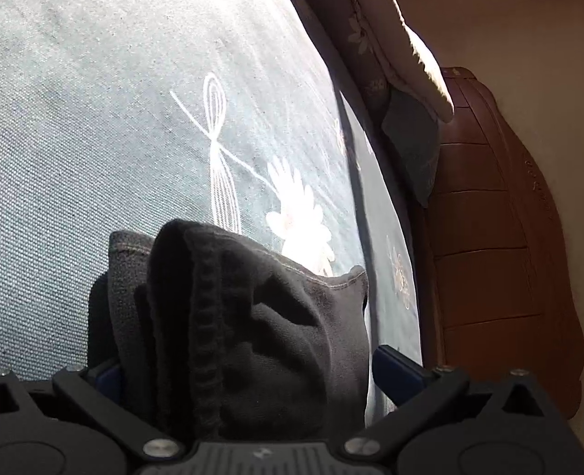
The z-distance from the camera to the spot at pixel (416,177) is 115 centimetres.
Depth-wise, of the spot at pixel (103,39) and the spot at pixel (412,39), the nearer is the spot at pixel (103,39).
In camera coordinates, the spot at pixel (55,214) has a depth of 11 centimetres.
